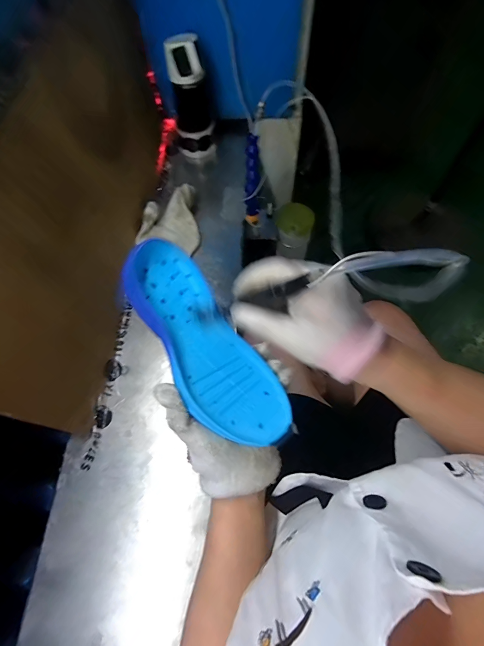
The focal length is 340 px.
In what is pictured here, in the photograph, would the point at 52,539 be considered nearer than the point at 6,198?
No

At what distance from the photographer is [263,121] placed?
0.73 meters

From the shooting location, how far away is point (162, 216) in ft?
2.15

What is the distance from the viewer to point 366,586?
18.3 centimetres

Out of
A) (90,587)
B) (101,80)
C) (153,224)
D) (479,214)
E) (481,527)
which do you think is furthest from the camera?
(479,214)

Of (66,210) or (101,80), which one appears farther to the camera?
(101,80)

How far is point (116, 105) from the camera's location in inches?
21.72

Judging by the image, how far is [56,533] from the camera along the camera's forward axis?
1.464 ft

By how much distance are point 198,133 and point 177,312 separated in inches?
19.37

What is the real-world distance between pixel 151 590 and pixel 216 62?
0.86m

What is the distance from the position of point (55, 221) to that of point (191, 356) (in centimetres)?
24.6

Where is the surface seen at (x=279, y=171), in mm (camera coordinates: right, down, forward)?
(93, -373, 832)

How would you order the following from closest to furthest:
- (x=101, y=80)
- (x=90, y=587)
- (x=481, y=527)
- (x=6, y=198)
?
(x=481, y=527)
(x=6, y=198)
(x=90, y=587)
(x=101, y=80)

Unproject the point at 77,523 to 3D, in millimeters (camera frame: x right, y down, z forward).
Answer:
(-220, 269, 452)

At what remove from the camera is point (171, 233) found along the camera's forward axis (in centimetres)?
63.3

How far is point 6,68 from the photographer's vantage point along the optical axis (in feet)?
1.10

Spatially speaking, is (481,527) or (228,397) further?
(228,397)

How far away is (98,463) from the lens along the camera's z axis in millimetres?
483

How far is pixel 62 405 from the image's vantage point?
44.3 centimetres

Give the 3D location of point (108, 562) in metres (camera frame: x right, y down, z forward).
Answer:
(-0.172, 0.309, 0.436)

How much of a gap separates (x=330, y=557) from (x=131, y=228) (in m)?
0.56

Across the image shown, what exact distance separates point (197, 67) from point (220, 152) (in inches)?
8.96

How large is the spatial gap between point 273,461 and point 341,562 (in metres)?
0.15
